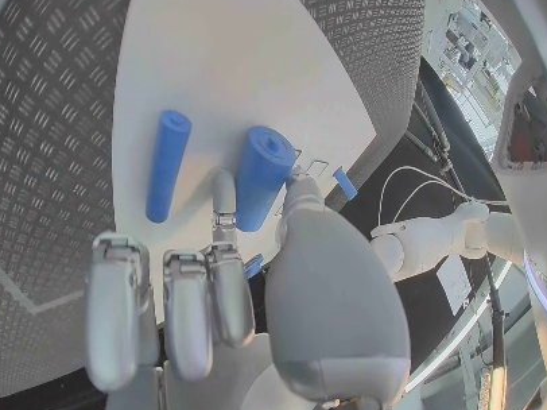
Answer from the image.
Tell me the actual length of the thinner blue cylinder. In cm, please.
4.8 cm
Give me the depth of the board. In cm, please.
5.4 cm
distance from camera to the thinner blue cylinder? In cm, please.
7.2 cm
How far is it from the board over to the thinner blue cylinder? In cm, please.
4.9 cm
